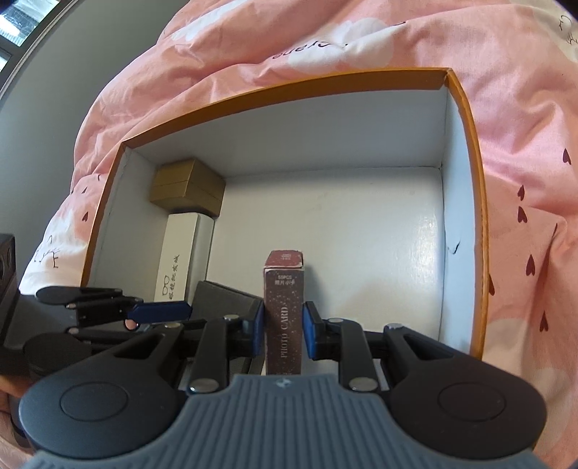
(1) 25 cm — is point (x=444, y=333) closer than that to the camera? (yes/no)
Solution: Yes.
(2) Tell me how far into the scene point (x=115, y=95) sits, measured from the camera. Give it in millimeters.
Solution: Depth: 347 mm.
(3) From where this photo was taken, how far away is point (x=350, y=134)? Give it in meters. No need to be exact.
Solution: Roughly 0.19 m from the viewpoint.
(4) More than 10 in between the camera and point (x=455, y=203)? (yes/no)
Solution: No.
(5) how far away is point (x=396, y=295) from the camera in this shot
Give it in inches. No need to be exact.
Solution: 8 in, roughly.
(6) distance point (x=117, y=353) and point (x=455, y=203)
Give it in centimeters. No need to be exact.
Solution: ~20 cm
